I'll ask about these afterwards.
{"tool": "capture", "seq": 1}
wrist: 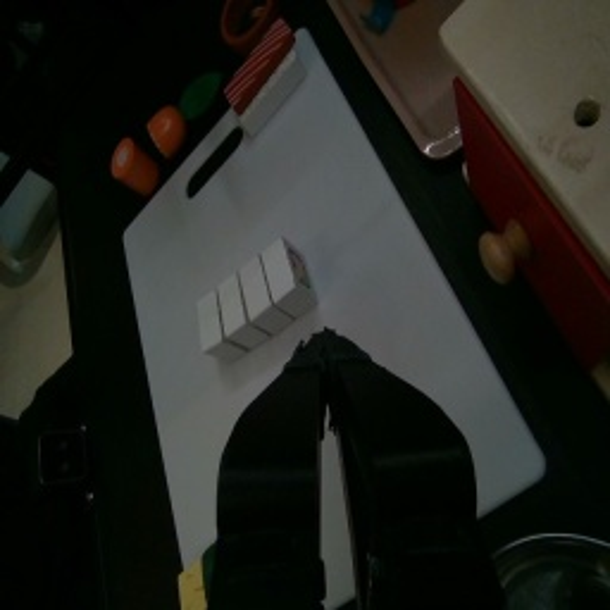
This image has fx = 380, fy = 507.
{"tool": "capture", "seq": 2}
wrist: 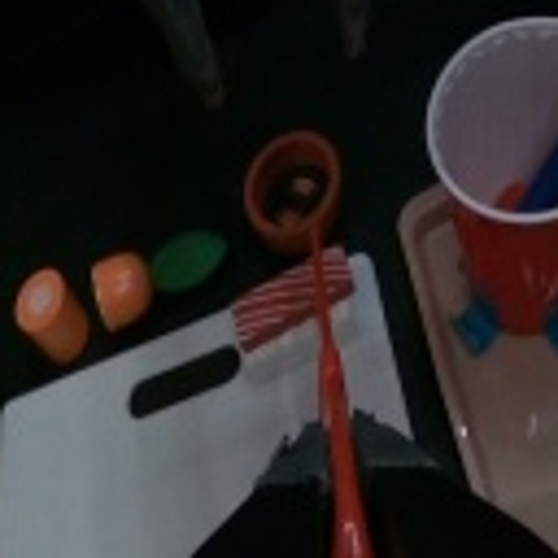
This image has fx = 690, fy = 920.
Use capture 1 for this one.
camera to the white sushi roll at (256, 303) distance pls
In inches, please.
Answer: approx. 11.5 inches
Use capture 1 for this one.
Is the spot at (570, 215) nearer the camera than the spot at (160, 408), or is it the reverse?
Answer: the spot at (570, 215)
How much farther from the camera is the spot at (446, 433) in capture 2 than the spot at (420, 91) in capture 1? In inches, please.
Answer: 3.8 inches
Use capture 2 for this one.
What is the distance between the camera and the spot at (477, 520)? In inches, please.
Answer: approx. 3.6 inches
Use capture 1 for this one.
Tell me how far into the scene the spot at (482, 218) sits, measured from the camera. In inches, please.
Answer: approx. 10.3 inches
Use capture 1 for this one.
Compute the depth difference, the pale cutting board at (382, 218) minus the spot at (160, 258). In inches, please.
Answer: approx. -4.6 inches
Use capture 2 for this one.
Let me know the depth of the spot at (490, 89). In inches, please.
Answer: approx. 15.2 inches
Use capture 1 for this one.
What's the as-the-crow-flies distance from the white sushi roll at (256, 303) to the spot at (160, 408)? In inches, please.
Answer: approx. 5.9 inches
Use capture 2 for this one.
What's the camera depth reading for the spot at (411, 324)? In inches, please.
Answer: approx. 17.3 inches
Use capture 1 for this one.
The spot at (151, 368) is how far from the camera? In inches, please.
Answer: approx. 15.2 inches
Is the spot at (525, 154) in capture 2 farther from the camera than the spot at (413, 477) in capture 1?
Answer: yes
